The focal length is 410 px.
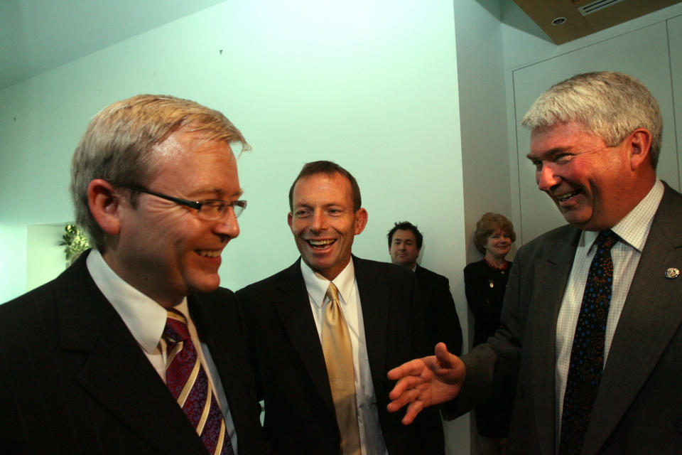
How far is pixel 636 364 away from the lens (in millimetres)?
1130

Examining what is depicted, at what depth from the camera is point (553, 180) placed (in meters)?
1.36

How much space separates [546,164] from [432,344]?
1784 mm

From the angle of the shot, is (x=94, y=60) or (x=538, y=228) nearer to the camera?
(x=538, y=228)

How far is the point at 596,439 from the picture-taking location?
1.15 m

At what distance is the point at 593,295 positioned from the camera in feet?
4.32

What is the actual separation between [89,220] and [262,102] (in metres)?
3.32

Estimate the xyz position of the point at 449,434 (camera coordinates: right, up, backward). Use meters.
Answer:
(0.77, -1.47, -2.93)

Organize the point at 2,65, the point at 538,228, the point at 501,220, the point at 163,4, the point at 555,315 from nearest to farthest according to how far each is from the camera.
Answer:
the point at 555,315 → the point at 501,220 → the point at 538,228 → the point at 163,4 → the point at 2,65

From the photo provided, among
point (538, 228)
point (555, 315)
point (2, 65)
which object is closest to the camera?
point (555, 315)

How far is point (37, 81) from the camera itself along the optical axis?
5805 mm

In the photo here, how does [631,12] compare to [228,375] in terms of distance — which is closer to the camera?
[228,375]

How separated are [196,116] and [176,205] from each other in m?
0.24

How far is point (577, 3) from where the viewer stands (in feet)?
9.50

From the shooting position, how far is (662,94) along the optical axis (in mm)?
3043

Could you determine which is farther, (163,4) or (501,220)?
(163,4)

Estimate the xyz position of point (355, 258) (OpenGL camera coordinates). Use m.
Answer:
(0.07, -0.15, -2.00)

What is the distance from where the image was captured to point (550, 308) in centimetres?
142

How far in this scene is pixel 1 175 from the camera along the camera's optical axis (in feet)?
19.3

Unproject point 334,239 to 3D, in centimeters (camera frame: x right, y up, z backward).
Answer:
(-3, -5, -179)

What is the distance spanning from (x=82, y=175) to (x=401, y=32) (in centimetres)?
296

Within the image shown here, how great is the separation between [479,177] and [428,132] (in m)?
0.53

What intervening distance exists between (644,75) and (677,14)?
44 cm
